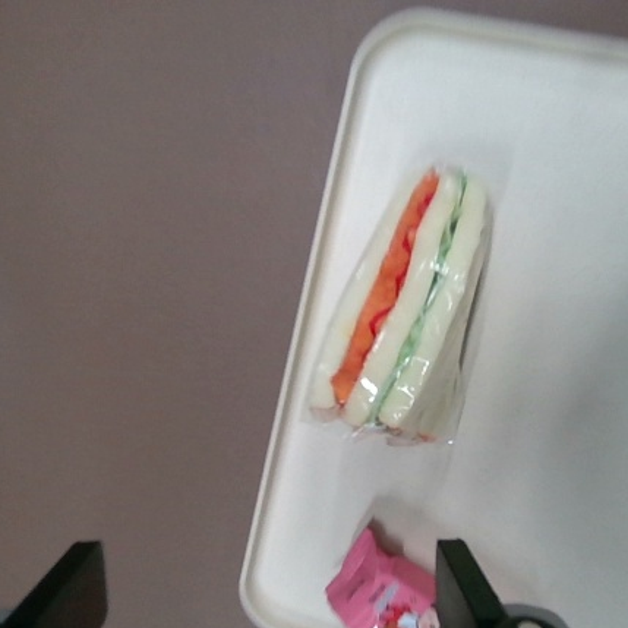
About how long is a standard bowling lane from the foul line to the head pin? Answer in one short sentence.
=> It is 60 feet long, or about 18.3 metres.
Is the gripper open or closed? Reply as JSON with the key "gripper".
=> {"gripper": "open"}
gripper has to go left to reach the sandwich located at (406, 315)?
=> No.
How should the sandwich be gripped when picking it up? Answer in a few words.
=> Gently, without squashing it
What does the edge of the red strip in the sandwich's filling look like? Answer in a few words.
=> Wavy
